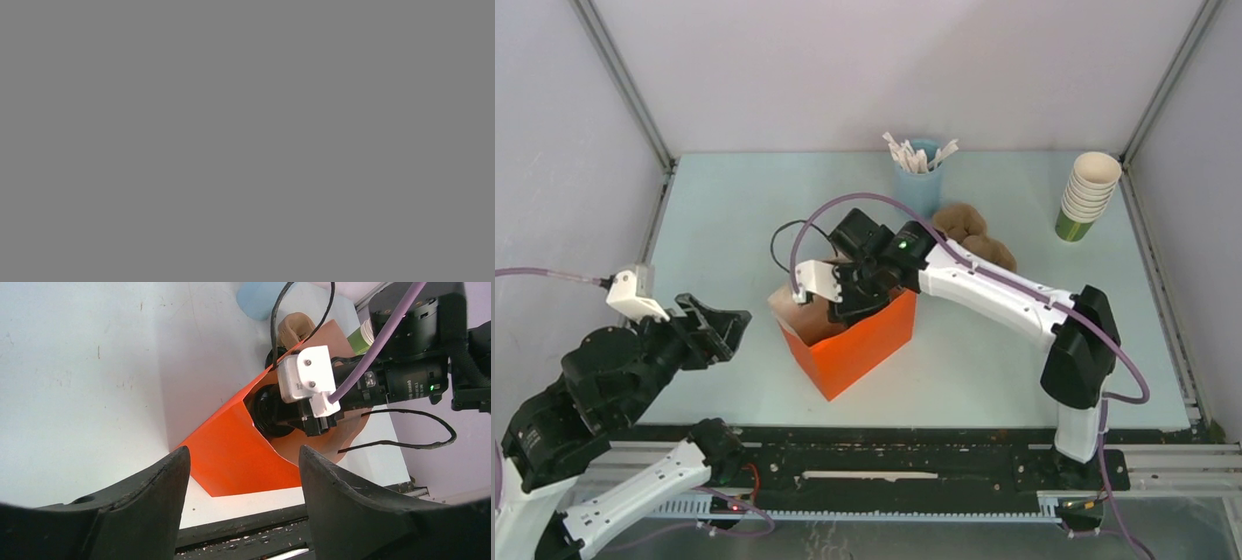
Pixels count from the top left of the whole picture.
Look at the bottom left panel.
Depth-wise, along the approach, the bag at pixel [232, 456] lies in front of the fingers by 2.9 inches.
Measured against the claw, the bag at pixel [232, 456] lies left.
